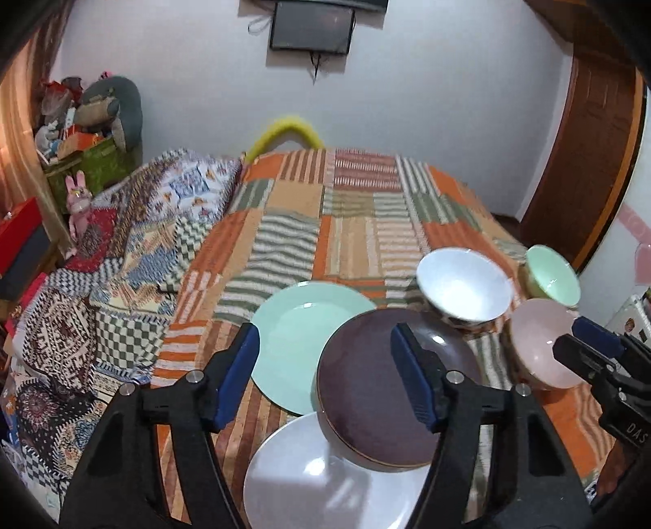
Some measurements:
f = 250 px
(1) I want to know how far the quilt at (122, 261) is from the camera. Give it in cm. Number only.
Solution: 43.4
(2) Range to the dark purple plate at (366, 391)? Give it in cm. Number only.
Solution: 23.2
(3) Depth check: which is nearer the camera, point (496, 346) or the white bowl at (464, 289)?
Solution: point (496, 346)
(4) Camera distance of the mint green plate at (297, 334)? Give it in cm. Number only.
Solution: 30.8
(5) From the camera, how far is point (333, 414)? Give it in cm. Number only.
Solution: 20.2
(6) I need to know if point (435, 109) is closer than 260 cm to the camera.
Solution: Yes
